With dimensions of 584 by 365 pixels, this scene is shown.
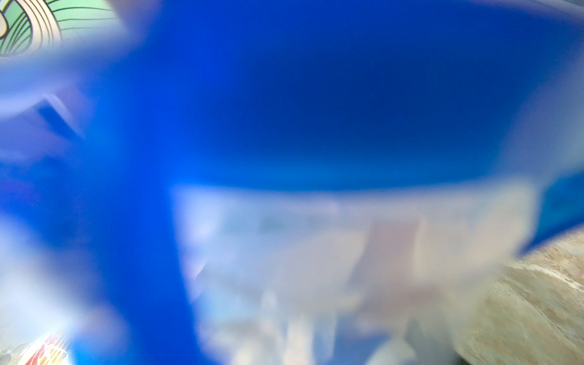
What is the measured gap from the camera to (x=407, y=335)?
7.4 centimetres

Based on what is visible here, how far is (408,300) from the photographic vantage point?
15.9cm

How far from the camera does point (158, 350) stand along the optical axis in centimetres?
6.3

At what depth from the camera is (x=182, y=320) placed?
16.3 cm

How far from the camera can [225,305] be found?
15.4 centimetres

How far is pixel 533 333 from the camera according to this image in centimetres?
14.4

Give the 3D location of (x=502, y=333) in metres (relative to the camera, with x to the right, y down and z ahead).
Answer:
(0.145, 0.101, 0.145)

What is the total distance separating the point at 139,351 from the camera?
148 millimetres

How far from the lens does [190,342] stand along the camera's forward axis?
0.243ft

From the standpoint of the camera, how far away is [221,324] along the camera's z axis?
5.71 inches
